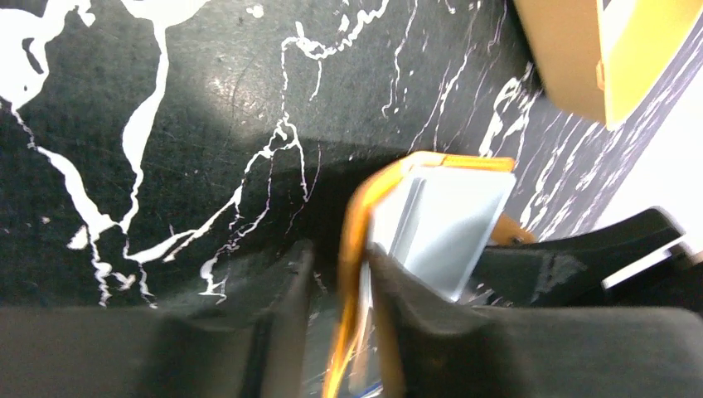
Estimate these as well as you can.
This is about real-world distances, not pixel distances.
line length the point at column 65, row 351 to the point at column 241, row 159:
97 mm
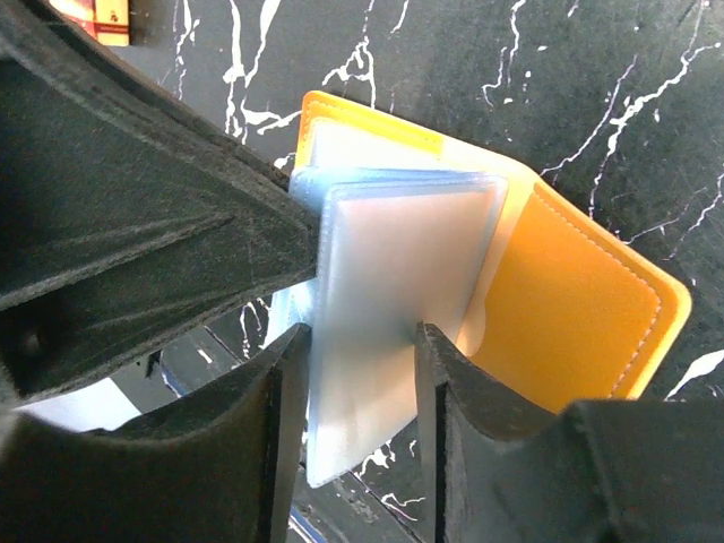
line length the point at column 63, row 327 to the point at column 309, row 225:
57 mm
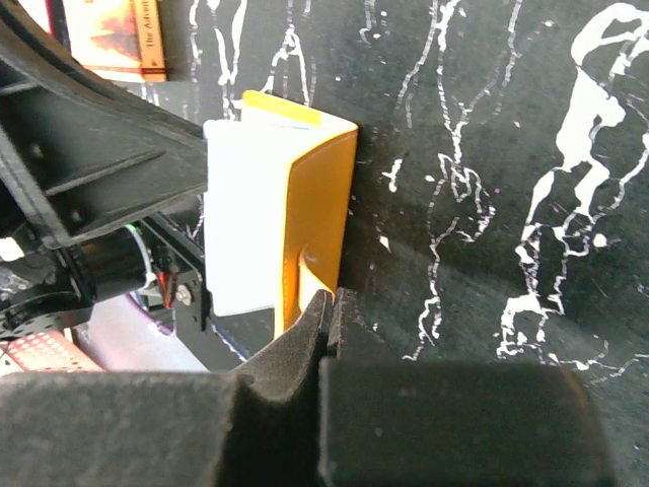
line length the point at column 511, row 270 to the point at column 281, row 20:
169 mm
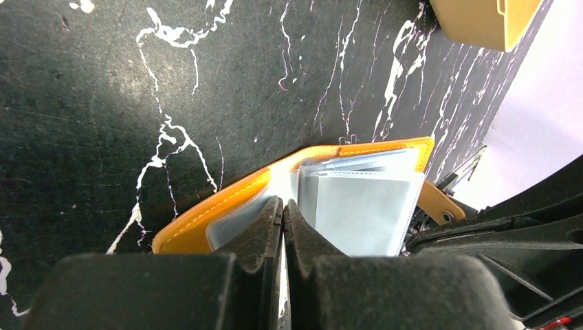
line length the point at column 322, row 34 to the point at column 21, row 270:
128 mm
